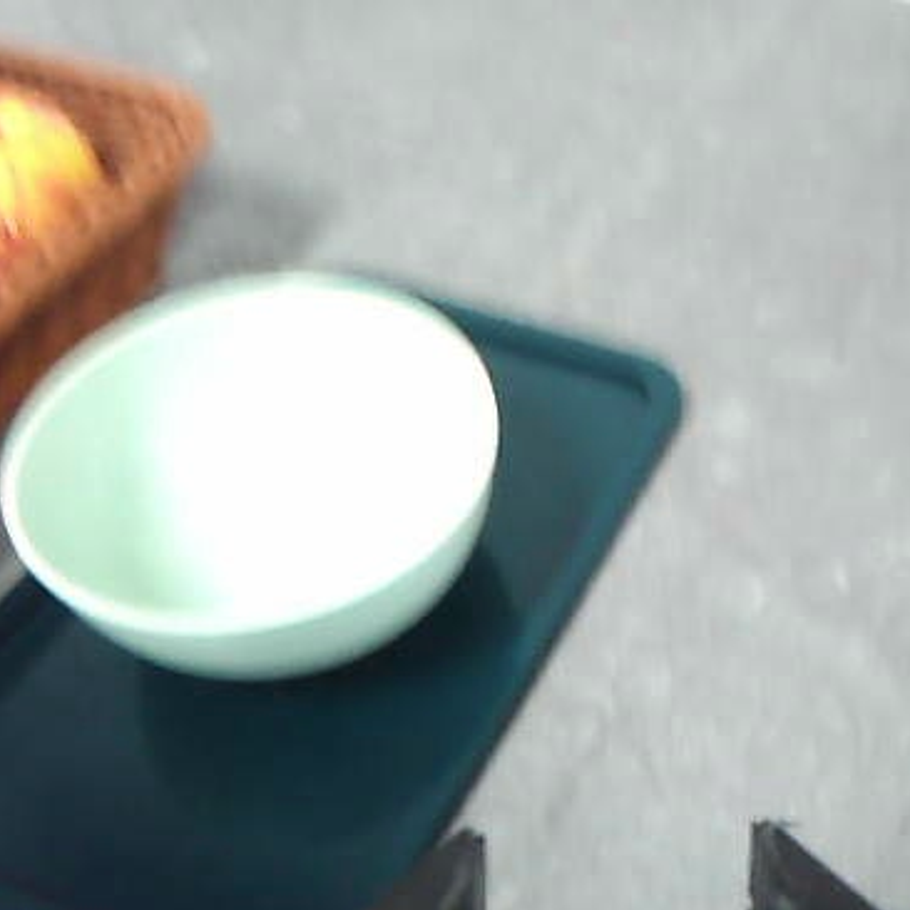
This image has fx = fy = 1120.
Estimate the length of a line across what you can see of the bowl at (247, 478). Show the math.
True size ~ 12.8 cm
Edges: (1, 476), (491, 476)
Size in the image = 491 - 1 = 490 px
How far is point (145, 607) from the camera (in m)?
0.322
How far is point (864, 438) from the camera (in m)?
0.399
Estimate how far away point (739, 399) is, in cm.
41.3
